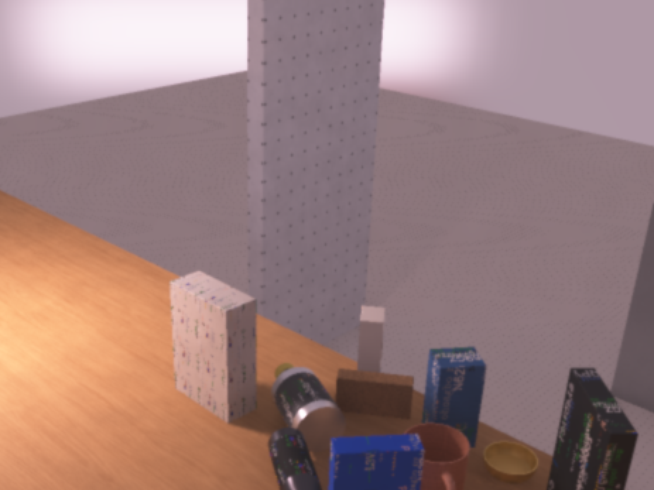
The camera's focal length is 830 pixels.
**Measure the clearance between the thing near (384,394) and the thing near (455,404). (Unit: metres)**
approximately 0.024 m

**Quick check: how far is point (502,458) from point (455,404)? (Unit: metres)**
approximately 0.091 m

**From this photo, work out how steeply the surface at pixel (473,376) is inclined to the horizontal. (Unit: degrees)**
approximately 90°

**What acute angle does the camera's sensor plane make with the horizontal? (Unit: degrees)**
approximately 67°

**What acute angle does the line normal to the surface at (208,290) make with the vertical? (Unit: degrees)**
approximately 0°

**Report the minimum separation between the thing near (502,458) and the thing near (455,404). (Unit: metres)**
approximately 0.022 m

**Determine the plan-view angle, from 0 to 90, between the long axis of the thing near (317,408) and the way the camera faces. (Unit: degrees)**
approximately 22°

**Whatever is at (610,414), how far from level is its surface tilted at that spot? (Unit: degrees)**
approximately 1°

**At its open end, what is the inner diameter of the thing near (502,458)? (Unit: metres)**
approximately 0.061 m

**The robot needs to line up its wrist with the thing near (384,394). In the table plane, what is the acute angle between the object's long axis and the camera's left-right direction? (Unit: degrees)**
approximately 7°

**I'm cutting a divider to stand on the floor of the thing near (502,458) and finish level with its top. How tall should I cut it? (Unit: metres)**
approximately 0.016 m

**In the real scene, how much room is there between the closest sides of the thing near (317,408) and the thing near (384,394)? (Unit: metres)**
approximately 0.017 m

